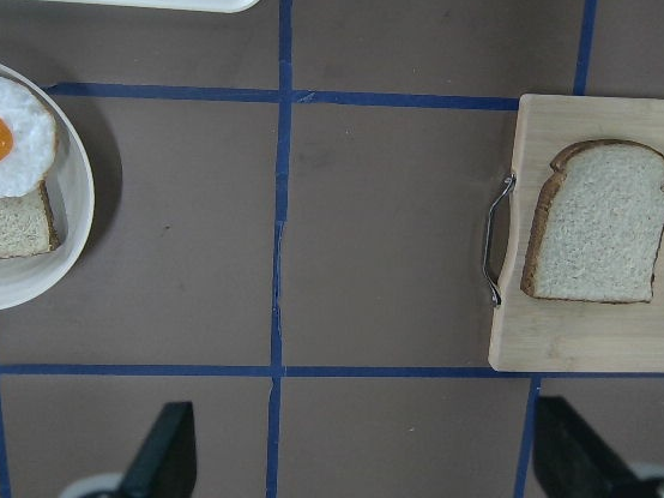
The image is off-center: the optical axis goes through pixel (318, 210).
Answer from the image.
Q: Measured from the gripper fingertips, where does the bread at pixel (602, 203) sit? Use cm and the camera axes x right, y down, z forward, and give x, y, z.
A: (21.4, -6.3, 28.3)
